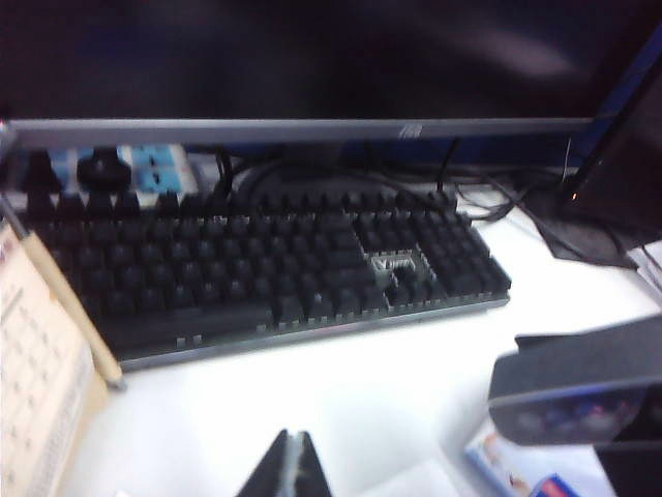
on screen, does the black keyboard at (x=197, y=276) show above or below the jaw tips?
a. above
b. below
a. above
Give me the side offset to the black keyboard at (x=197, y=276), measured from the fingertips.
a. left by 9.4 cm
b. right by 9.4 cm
a. left by 9.4 cm
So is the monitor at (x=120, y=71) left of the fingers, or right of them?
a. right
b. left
b. left
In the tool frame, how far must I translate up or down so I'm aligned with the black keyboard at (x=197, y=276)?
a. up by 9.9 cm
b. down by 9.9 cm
b. down by 9.9 cm
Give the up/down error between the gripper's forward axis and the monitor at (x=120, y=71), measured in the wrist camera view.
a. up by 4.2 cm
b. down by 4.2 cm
a. up by 4.2 cm
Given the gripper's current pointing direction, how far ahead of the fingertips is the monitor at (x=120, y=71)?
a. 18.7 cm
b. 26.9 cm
a. 18.7 cm
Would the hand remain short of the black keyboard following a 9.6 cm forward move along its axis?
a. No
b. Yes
b. Yes
